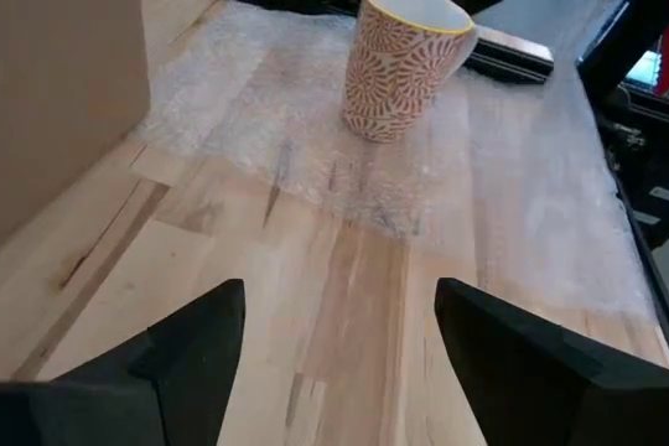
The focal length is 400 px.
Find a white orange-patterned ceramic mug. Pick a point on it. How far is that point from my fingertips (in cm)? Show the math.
Where the fingertips would meet: pixel (346, 297), depth ≈ 11.0 cm
White orange-patterned ceramic mug: pixel (414, 42), depth ≈ 29.9 cm
Ahead = object depth − fingertip depth = 29.9 − 11.0 = 18.9 cm
Right of the fingertips ≈ 6.8 cm
Down from the fingertips ≈ -15.7 cm
Straight-line distance = √(ahead² + right² + down²) = √(18.9² + 6.8² + (-15.7)²) = 25.5 cm
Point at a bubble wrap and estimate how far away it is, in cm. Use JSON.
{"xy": [488, 187], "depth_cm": 35.4}
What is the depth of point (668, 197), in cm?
49.0
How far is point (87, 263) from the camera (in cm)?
22.8
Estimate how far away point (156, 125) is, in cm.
31.4
